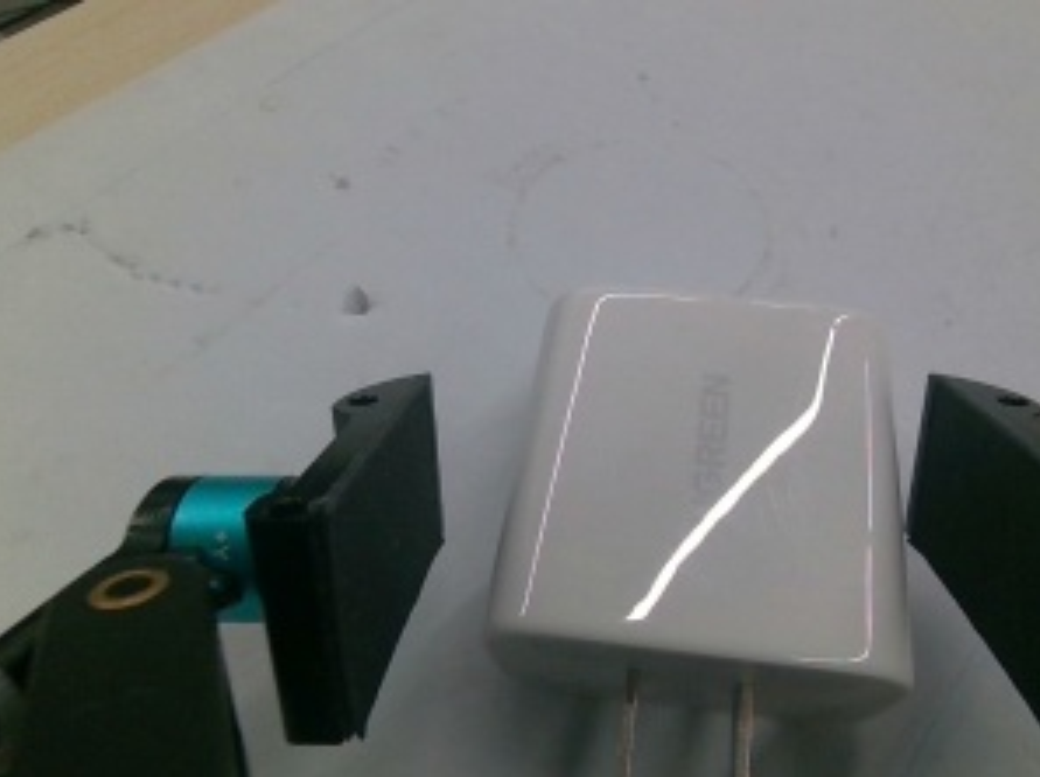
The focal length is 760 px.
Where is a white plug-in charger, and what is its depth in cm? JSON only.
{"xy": [705, 502], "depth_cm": 7.8}
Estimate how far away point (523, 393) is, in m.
0.13
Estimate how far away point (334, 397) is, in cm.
12.7
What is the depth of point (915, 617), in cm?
10.2
